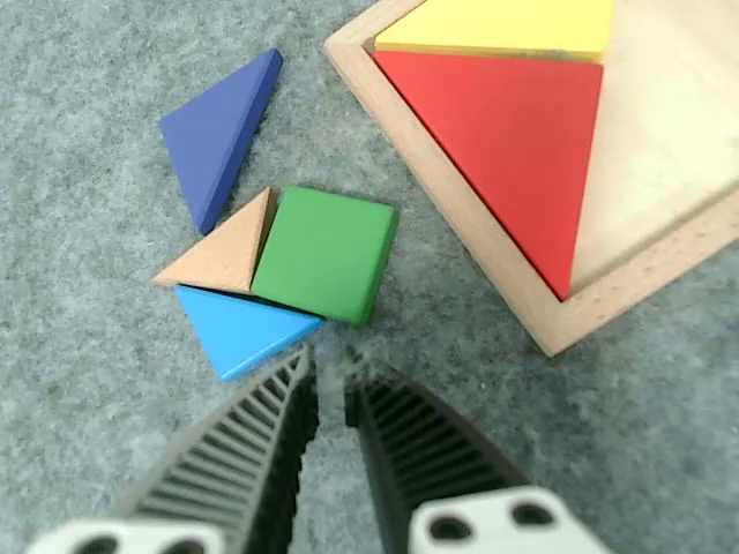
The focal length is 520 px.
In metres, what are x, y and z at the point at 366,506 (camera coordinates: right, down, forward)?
(0.000, 0.061, 0.142)

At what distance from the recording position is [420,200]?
0.157m

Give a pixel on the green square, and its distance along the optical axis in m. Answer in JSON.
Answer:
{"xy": [325, 254], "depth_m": 0.150}

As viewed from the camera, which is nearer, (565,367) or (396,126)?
(565,367)

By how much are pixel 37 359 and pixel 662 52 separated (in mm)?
215

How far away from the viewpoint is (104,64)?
0.643ft

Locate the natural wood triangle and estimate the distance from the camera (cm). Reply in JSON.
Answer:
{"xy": [226, 254], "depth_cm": 16.0}

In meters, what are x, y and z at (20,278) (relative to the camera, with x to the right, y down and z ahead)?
(-0.122, -0.001, 0.183)

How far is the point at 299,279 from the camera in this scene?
0.150m

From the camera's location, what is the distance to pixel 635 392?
13.3 centimetres

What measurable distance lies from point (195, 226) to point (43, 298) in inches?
2.36

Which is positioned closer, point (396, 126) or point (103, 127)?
point (396, 126)

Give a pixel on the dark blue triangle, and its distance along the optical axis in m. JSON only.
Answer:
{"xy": [217, 132], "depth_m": 0.168}

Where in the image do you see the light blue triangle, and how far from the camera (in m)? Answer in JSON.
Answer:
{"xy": [243, 329], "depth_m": 0.151}

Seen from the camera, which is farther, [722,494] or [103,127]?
[103,127]

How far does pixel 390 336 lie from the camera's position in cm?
15.0

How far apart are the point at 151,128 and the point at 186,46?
33 mm

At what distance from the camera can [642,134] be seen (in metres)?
0.143

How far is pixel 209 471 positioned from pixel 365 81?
4.85 inches

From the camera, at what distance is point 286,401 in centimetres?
10.7

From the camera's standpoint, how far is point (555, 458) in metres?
0.134
